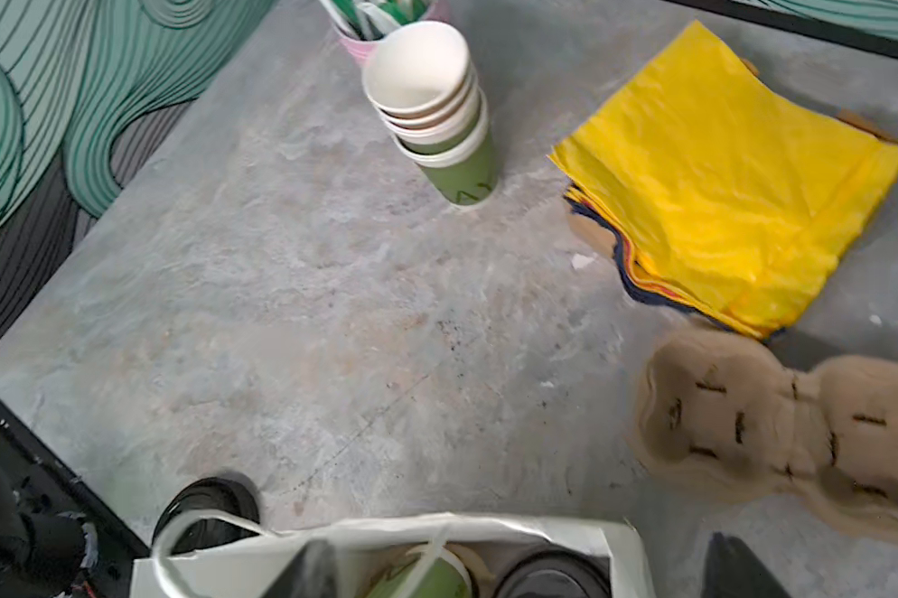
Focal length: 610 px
Prompt: If a pan meant to centre the brown pulp cup carrier went the wrong way, which edge of the view would the brown pulp cup carrier drift toward, right or left?
(1) right (2) left
Response: (1) right

Prompt: Measuring the gap starting at the brown pulp cup carrier and ending at the gripper, which direction would the ruler point, from the camera's view, right or left?
(1) right (2) left
Response: (2) left

